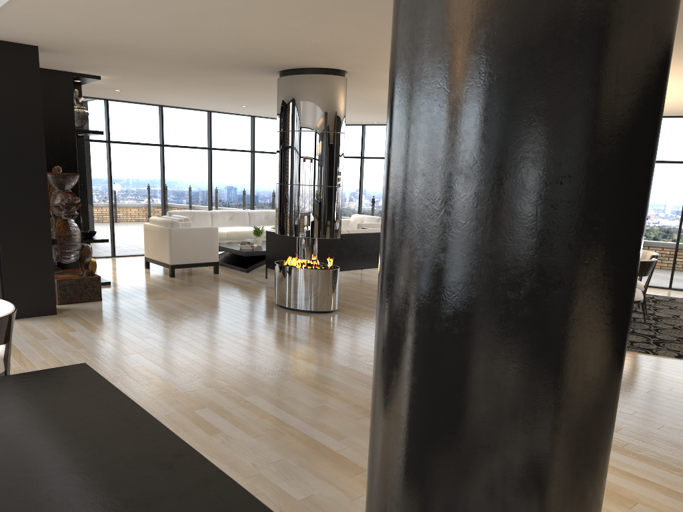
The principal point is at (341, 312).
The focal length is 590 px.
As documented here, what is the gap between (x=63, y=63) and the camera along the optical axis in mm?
6778

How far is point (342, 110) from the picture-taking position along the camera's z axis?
21.5 feet

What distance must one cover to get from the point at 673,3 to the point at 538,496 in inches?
62.2

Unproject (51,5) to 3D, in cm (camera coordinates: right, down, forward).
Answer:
(-213, -225, 431)

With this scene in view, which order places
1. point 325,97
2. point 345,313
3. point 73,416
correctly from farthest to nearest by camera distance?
point 345,313 > point 325,97 > point 73,416

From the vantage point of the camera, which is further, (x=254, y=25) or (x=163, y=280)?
(x=163, y=280)

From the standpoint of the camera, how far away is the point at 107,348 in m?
5.32

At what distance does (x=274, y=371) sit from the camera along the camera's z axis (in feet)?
16.1

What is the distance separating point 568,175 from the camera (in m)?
1.74

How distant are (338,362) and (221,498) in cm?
422

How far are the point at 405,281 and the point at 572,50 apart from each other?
32.6 inches

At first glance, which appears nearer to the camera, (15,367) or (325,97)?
(15,367)

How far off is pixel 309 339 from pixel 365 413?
6.23ft

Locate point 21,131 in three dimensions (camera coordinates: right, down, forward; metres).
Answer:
(-3.20, -1.81, 5.88)

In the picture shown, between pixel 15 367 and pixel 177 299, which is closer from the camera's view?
pixel 15 367

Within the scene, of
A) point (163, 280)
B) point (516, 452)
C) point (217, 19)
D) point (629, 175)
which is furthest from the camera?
point (163, 280)

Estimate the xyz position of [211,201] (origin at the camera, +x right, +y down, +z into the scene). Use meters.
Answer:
(-2.60, -2.21, 11.76)

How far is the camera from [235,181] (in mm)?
12087

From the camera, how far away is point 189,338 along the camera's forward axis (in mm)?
5752

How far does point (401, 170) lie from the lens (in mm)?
1908

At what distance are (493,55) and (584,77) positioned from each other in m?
0.27

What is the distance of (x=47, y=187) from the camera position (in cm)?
613

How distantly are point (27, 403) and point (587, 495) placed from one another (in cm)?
178
